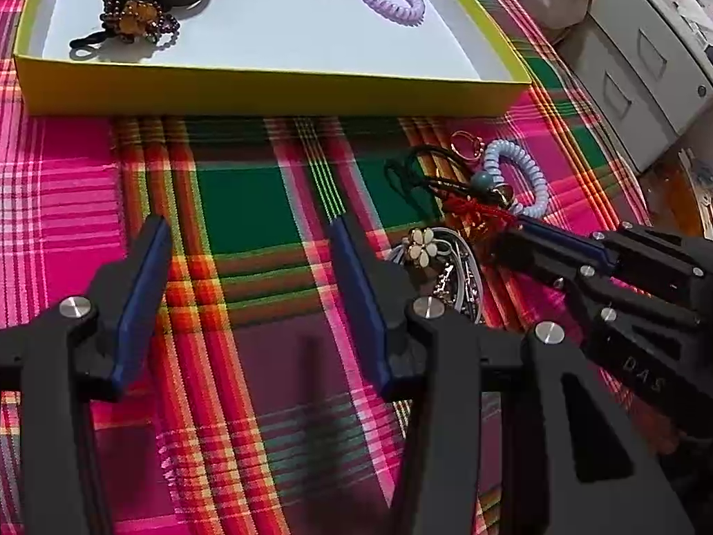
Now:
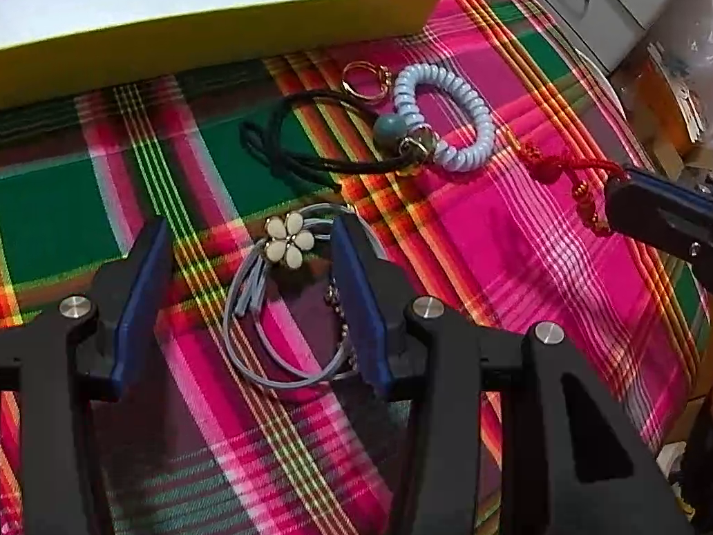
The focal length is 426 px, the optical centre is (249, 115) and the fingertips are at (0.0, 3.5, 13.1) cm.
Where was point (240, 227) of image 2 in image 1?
[383, 235]
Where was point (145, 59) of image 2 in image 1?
[316, 101]
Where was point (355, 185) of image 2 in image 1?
[455, 219]
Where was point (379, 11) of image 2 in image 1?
[478, 96]
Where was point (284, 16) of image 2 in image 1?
[414, 89]
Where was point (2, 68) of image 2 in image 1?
[207, 83]
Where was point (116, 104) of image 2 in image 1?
[296, 130]
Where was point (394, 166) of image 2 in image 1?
[482, 209]
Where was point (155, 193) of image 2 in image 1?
[326, 201]
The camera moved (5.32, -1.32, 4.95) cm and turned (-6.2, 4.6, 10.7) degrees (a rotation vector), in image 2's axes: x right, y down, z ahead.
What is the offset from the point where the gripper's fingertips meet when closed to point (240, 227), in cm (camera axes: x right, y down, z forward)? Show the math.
In image 1: (383, 235)
Lens distortion: too large to triangulate
Depth by eye ≈ 13.2 cm
Right of the camera = (x - centre x) · depth / focal length = (240 - 249) · 13.2 / 426 = -0.3 cm
Down from the camera = (y - centre y) · depth / focal length = (227 - 115) · 13.2 / 426 = 3.5 cm
Offset = (right, down, depth) - fingertips = (-0.3, 3.5, 13.2) - (0.0, 3.5, 13.1) = (-0.3, 0.0, 0.1) cm
Is that point where the fingertips would close? yes
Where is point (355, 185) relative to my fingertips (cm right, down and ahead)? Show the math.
In image 1: (455, 219)
Lens distortion: too large to triangulate
Depth by eye ≈ 14.8 cm
Right of the camera = (x - centre x) · depth / focal length = (355 - 249) · 14.8 / 426 = 3.7 cm
Down from the camera = (y - centre y) · depth / focal length = (185 - 115) · 14.8 / 426 = 2.4 cm
Offset = (right, down, depth) - fingertips = (3.7, 2.4, 14.8) - (0.0, 3.5, 13.1) = (3.7, -1.1, 1.7) cm
Is that point where the fingertips would close? no
